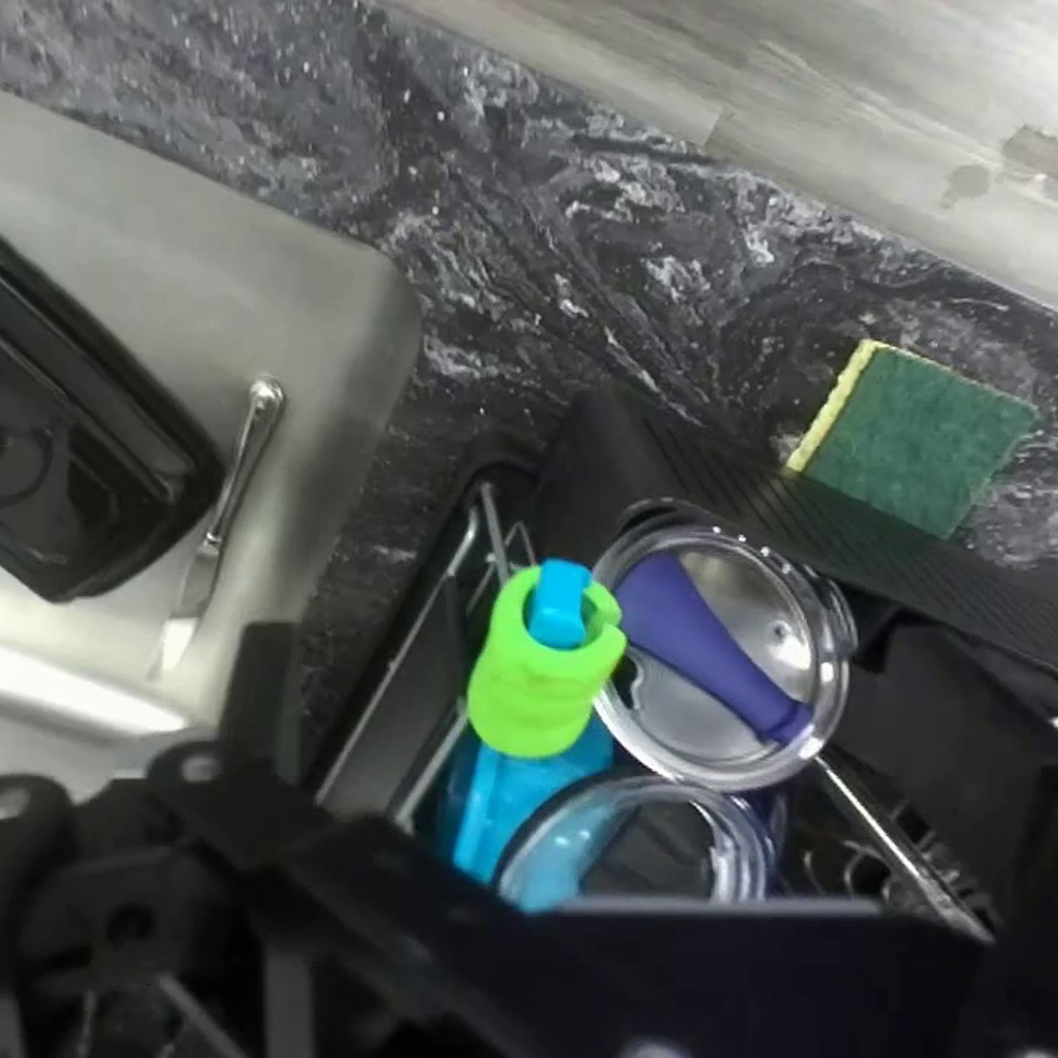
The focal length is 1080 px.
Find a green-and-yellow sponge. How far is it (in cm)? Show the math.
Position in the image: (926, 435)
Edge pixels: (825, 402), (995, 475)
Size in the image = sqrt((995 - 825)**2 + (475 - 402)**2) = 185 px
Actual size ~ 8.5 cm
Depth = focal length * actual size / size in the image = 1080 * 8.5 / 185 = 49.6 cm
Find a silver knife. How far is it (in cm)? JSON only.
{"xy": [243, 460], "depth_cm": 63.7}
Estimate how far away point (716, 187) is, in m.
0.436
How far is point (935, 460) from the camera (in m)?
0.481
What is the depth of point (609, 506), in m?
0.347
